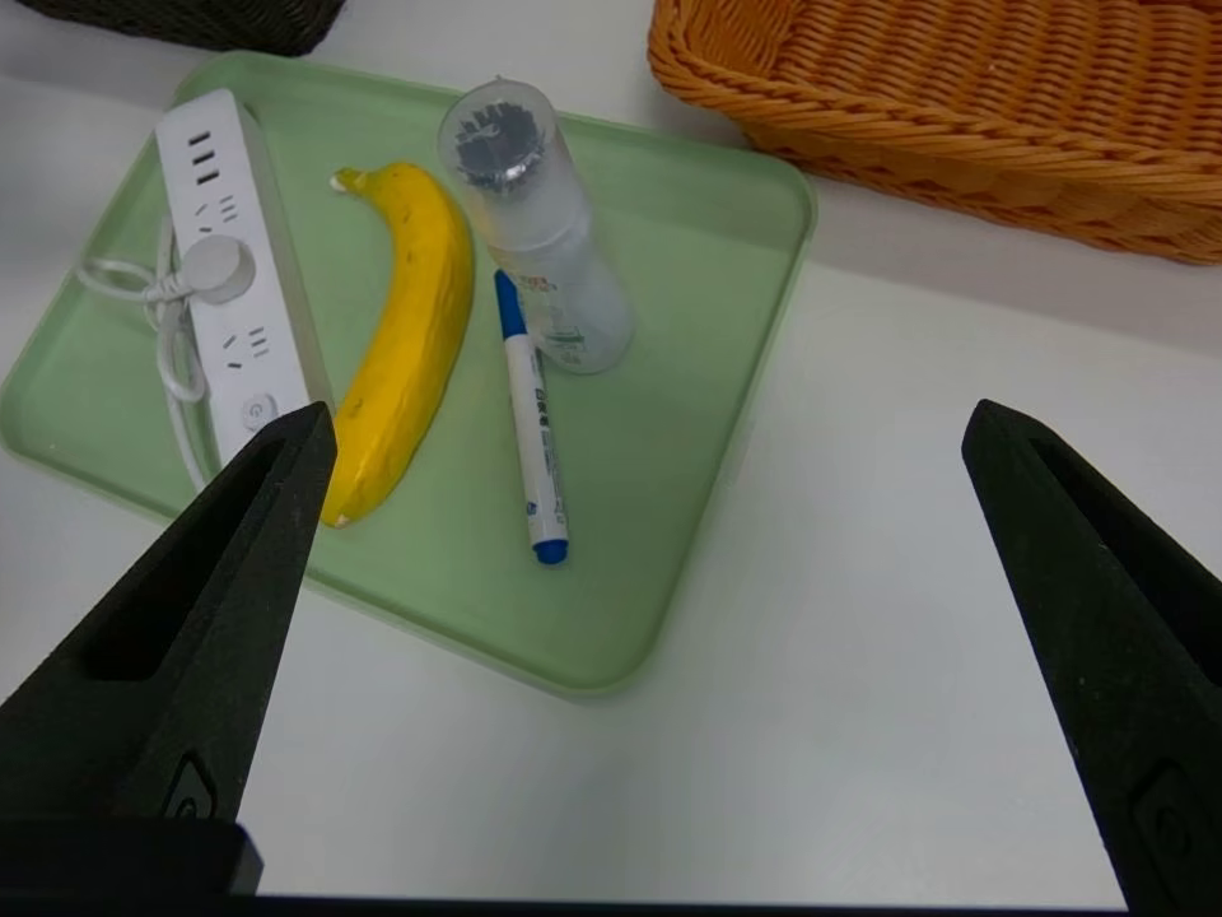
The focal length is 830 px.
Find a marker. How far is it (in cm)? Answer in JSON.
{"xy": [537, 456], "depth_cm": 36.5}
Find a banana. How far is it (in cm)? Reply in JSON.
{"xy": [396, 390], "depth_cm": 36.8}
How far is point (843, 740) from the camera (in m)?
0.322
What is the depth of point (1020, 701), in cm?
31.4
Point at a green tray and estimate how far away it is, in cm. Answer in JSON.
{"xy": [702, 205], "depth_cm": 40.6}
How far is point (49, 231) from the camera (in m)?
0.492
